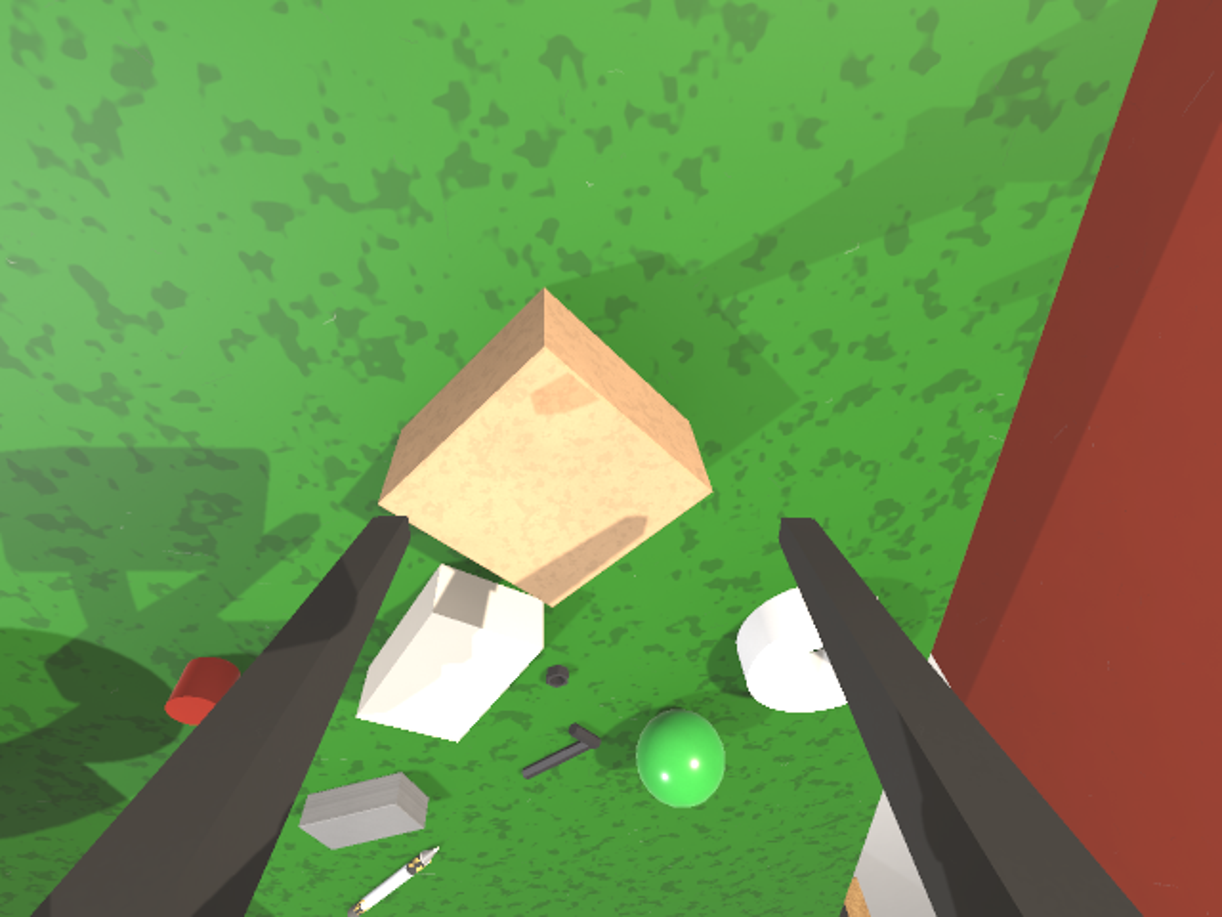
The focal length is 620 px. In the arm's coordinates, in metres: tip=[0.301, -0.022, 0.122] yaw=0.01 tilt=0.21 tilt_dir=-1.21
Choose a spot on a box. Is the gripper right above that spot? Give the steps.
Box: pixel (545, 457)
Where the gripper would land: (586, 429)
Offset right in the image ~ -0.011 m
Offset up in the image ~ -0.009 m
Image right, in the arm's axes = (cos(yaw), sin(yaw)) = (cos(0.01), sin(0.01)) = (1.000, 0.010)
Image up, in the arm's axes = (-sin(yaw), cos(yaw)) = (-0.010, 1.000)
Move = offset right * image right + offset up * image up = -0.011 * (1.000, 0.010) + (-0.009) * (-0.010, 1.000) = (-0.011, -0.009) m
Goal = tip + move = (0.301, -0.022) + (-0.011, -0.009) = (0.290, -0.031) m
Distance to move = sqrt((-0.011)**2 + (-0.009)**2) = 0.014 m
Lined up (within 0.02 m)? 0.014 < 0.02, so yes
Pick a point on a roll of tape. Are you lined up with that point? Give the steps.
Roll of tape: pixel (776, 650)
Where the gripper would land: (586, 429)
Offset right in the image ~ 0.081 m
Offset up in the image ~ -0.128 m
Image right, in the arm's axes = (cos(yaw), sin(yaw)) = (cos(0.01), sin(0.01)) = (1.000, 0.010)
Image up, in the arm's axes = (-sin(yaw), cos(yaw)) = (-0.010, 1.000)
Move = offset right * image right + offset up * image up = 0.081 * (1.000, 0.010) + (-0.128) * (-0.010, 1.000) = (0.082, -0.127) m
Goal = tip + move = (0.301, -0.022) + (0.082, -0.127) = (0.383, -0.149) m
Distance to move = sqrt(0.082**2 + (-0.127)**2) = 0.151 m
Lined up (within 0.02 m)? 0.151 >= 0.02, so no
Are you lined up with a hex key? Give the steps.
Hex key: pixel (564, 753)
Where the gripper would land: (586, 429)
Offset right in the image ~ -0.010 m
Offset up in the image ~ -0.227 m
Image right, in the arm's axes = (cos(yaw), sin(yaw)) = (cos(0.01), sin(0.01)) = (1.000, 0.010)
Image up, in the arm's axes = (-sin(yaw), cos(yaw)) = (-0.010, 1.000)
Move = offset right * image right + offset up * image up = -0.010 * (1.000, 0.010) + (-0.227) * (-0.010, 1.000) = (-0.008, -0.227) m
Goal = tip + move = (0.301, -0.022) + (-0.008, -0.227) = (0.293, -0.249) m
Distance to move = sqrt((-0.008)**2 + (-0.227)**2) = 0.227 m
Lined up (within 0.02 m)? 0.227 >= 0.02, so no
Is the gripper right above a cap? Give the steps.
Cap: pixel (201, 688)
Where the gripper would land: (586, 429)
Offset right in the image ~ -0.153 m
Offset up in the image ~ -0.135 m
Image right, in the arm's axes = (cos(yaw), sin(yaw)) = (cos(0.01), sin(0.01)) = (1.000, 0.010)
Image up, in the arm's axes = (-sin(yaw), cos(yaw)) = (-0.010, 1.000)
Move = offset right * image right + offset up * image up = -0.153 * (1.000, 0.010) + (-0.135) * (-0.010, 1.000) = (-0.152, -0.137) m
Goal = tip + move = (0.301, -0.022) + (-0.152, -0.137) = (0.149, -0.159) m
Distance to move = sqrt((-0.152)**2 + (-0.137)**2) = 0.205 m
Lined up (within 0.02 m)? 0.205 >= 0.02, so no
